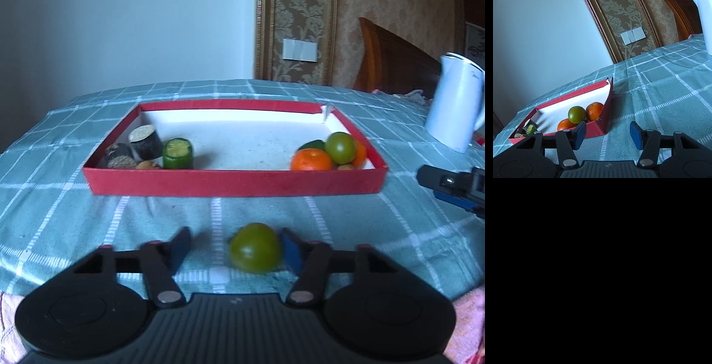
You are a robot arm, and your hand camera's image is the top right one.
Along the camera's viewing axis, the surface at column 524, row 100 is ninety-six centimetres out.
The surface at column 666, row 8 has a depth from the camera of eighty-six centimetres.
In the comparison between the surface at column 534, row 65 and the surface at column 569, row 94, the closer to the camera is the surface at column 569, row 94.
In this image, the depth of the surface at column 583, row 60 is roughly ninety-three centimetres.
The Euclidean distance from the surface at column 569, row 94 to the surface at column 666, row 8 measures one hundred six centimetres.
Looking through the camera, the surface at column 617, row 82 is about forty-two centimetres away.
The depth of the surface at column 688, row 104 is eighteen centimetres.
